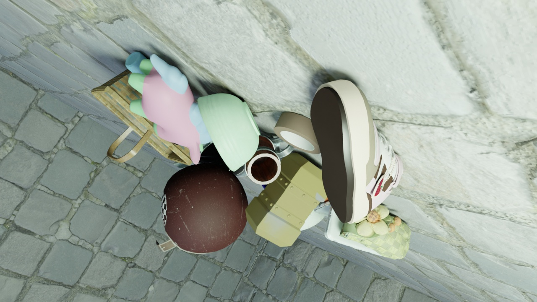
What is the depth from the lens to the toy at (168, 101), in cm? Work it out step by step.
Edges: (125, 63), (211, 141)
Real span parallel to the image plane ~ 22.3 cm
Apparent span = sqrt((211 - 125)**2 + (141 - 63)**2) = 116 px
Focal length ~ 380 px
Distance from the camera = focal length * real span / apparent span = 380 * 22.3 / 116 = 73.1 cm
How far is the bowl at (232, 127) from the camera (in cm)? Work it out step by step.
Edges: (211, 94), (243, 165)
Real span parallel to the image plane ~ 14.3 cm
Apparent span = sqrt((243 - 211)**2 + (165 - 94)**2) = 78 px
Distance from the camera = focal length * real span / apparent span = 380 * 14.3 / 78 = 69.7 cm
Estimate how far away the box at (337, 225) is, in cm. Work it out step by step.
Edges: (325, 202), (378, 255)
Real span parallel to the image plane ~ 19.8 cm
Apparent span = sqrt((378 - 325)**2 + (255 - 202)**2) = 75 px
Distance from the camera = focal length * real span / apparent span = 380 * 19.8 / 75 = 100.3 cm
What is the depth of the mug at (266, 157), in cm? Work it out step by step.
Edges: (279, 138), (254, 182)
Real span parallel to the image plane ~ 10.6 cm
Apparent span = sqrt((279 - 254)**2 + (182 - 138)**2) = 51 px
Distance from the camera = focal length * real span / apparent span = 380 * 10.6 / 51 = 79.0 cm
